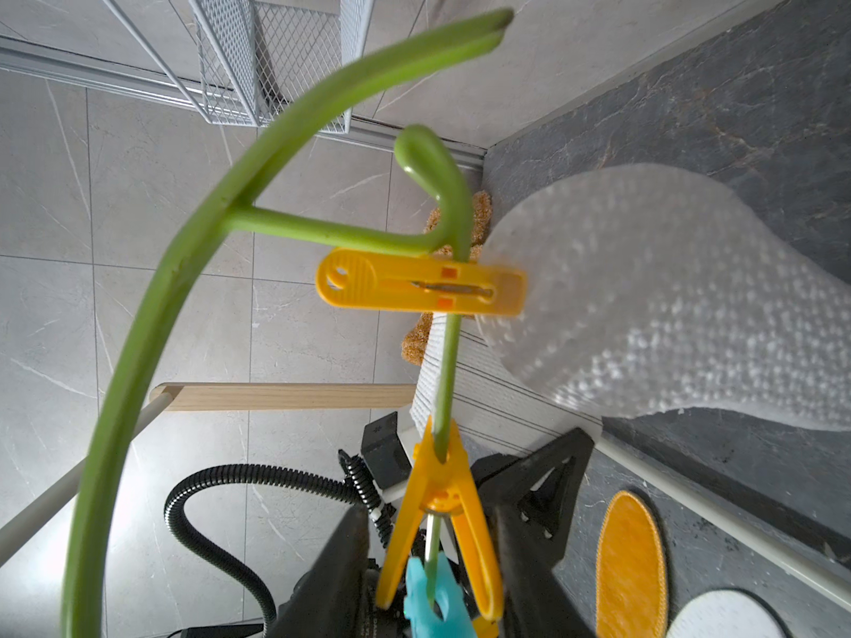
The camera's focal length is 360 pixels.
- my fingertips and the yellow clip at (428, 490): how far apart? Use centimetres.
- 1.0 centimetres.
